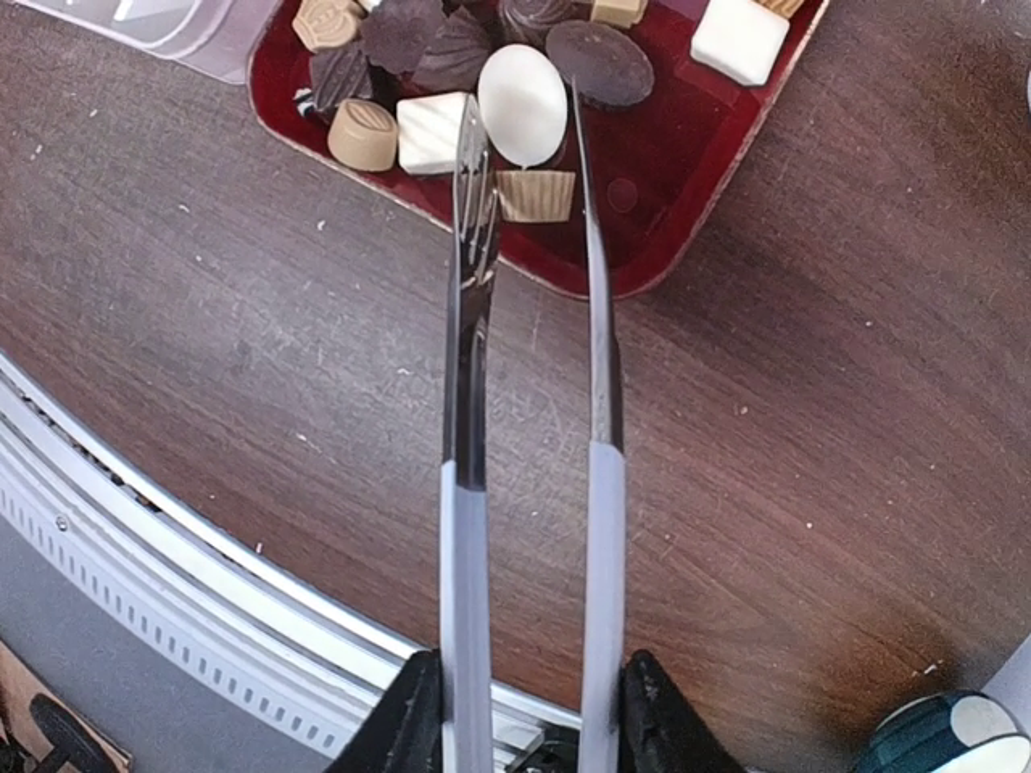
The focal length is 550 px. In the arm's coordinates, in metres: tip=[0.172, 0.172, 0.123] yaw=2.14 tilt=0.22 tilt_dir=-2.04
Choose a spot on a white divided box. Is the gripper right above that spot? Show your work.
White divided box: at (210, 36)
Spot straight below the gripper: (564, 459)
Offset right in the picture ≈ -0.108 m
Offset up in the picture ≈ 0.156 m
Picture right, in the arm's axes = (cos(yaw), sin(yaw)) = (cos(2.14), sin(2.14)) = (-0.539, 0.842)
Picture up, in the arm's axes = (-sin(yaw), cos(yaw)) = (-0.842, -0.539)
Move = offset right · picture right + offset up · picture up = -0.108 · (-0.539, 0.842) + 0.156 · (-0.842, -0.539) = (-0.073, -0.175) m
Goal = tip + move = (0.172, 0.172) + (-0.073, -0.175) = (0.099, -0.003) m
Distance to move = √((-0.073)² + (-0.175)²) = 0.190 m
Lined up (within 0.02 m)? 0.190 ≥ 0.02, so no
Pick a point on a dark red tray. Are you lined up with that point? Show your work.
Dark red tray: at (667, 153)
Spot straight below the gripper: (564, 459)
Offset right in the picture ≈ 0.036 m
Offset up in the picture ≈ 0.111 m
Picture right, in the arm's axes = (cos(yaw), sin(yaw)) = (cos(2.14), sin(2.14)) = (-0.539, 0.842)
Picture up, in the arm's axes = (-sin(yaw), cos(yaw)) = (-0.842, -0.539)
Move = offset right · picture right + offset up · picture up = 0.036 · (-0.539, 0.842) + 0.111 · (-0.842, -0.539) = (-0.113, -0.030) m
Goal = tip + move = (0.172, 0.172) + (-0.113, -0.030) = (0.059, 0.142) m
Distance to move = √((-0.113)² + (-0.030)²) = 0.117 m
Lined up (within 0.02 m)? 0.117 ≥ 0.02, so no
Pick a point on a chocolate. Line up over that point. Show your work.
Chocolate: at (614, 73)
Spot straight below the gripper: (564, 459)
Offset right in the picture ≈ 0.019 m
Offset up in the picture ≈ 0.133 m
Picture right, in the arm's axes = (cos(yaw), sin(yaw)) = (cos(2.14), sin(2.14)) = (-0.539, 0.842)
Picture up, in the arm's axes = (-sin(yaw), cos(yaw)) = (-0.842, -0.539)
Move = offset right · picture right + offset up · picture up = 0.019 · (-0.539, 0.842) + 0.133 · (-0.842, -0.539) = (-0.122, -0.056) m
Goal = tip + move = (0.172, 0.172) + (-0.122, -0.056) = (0.050, 0.116) m
Distance to move = √((-0.122)² + (-0.056)²) = 0.134 m
Already lined up (within 0.02 m)? 0.134 ≥ 0.02, so no
